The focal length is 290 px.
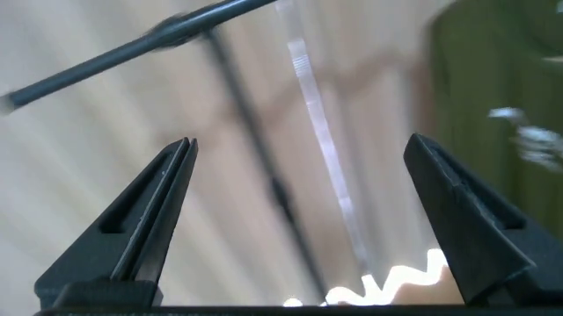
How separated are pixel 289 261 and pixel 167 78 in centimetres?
66.3

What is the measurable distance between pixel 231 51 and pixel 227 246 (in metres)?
0.573

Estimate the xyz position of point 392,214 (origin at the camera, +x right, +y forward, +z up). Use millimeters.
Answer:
(362, 913, -187)

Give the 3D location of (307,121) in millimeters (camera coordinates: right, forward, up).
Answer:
(69, 706, 86)

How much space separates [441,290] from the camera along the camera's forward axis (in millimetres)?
1026

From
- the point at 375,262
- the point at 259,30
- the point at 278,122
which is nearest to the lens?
the point at 259,30

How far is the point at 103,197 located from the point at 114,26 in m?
0.430

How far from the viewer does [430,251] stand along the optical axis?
3.350 ft

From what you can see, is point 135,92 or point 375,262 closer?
point 135,92

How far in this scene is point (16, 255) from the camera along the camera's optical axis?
2.617ft

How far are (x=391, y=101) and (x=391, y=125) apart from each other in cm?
6.6

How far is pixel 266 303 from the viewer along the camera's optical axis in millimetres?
1077

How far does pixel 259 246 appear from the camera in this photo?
2.987ft

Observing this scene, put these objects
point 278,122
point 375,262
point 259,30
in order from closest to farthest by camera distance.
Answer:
point 259,30
point 278,122
point 375,262

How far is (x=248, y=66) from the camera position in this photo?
647mm

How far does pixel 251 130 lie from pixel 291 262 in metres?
0.492

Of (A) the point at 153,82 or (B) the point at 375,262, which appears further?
(B) the point at 375,262

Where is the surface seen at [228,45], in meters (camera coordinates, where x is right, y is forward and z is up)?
(-0.109, 0.614, 0.238)

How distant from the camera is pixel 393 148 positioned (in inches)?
30.92

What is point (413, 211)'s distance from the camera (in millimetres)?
914

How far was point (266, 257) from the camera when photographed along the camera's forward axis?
94.5 cm

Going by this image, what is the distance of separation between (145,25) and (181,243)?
62.6 centimetres

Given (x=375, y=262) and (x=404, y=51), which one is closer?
(x=404, y=51)
